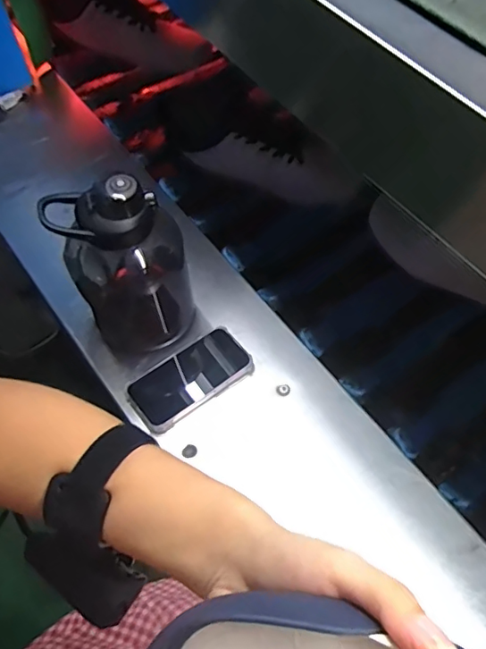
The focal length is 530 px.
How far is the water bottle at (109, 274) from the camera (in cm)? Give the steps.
Edges: (91, 185), (175, 342)
Physical size: about 20.6 cm
Size in the image = sqrt((175 - 91)^2 + (342 - 185)^2) = 178 px
Distance = focal length * physical size / size in the image = 530 * 20.6 / 178 = 61.3 cm
